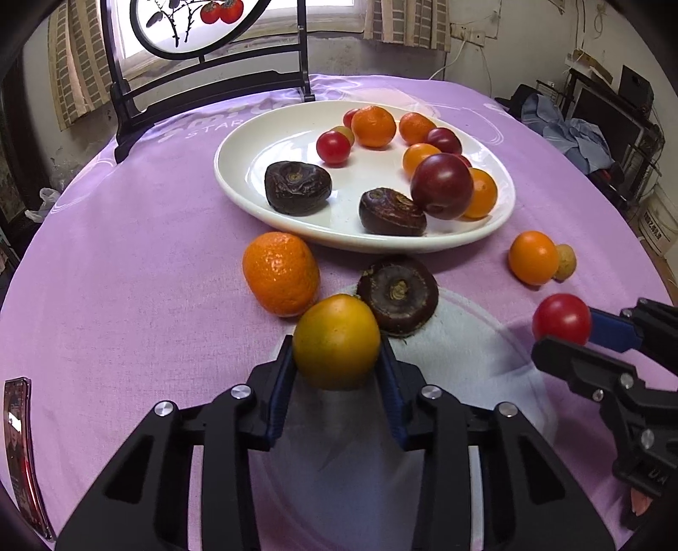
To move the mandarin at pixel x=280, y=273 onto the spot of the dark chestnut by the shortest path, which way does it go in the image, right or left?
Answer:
right
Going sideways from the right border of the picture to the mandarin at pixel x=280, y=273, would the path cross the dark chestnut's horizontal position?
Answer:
yes
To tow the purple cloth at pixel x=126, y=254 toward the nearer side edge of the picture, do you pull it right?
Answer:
no
